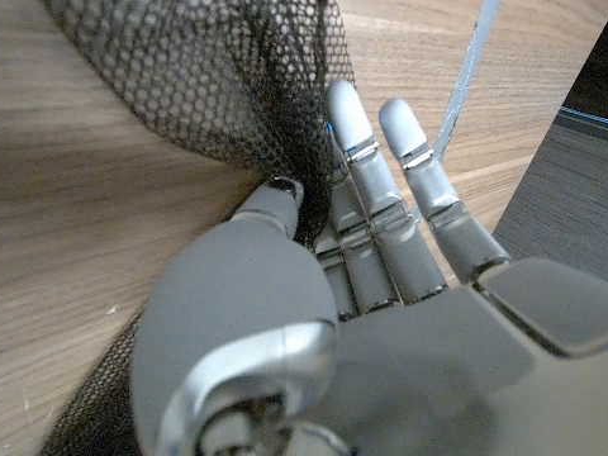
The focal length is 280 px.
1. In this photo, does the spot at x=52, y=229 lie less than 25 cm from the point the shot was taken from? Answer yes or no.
yes
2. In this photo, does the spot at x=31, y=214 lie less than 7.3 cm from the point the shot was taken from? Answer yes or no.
no
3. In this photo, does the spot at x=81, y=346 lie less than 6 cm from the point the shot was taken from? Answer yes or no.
no
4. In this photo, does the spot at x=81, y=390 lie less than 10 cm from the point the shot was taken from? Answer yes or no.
no
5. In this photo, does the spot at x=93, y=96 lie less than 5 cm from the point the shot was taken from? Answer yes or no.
no
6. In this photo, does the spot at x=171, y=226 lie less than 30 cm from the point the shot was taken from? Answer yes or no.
yes
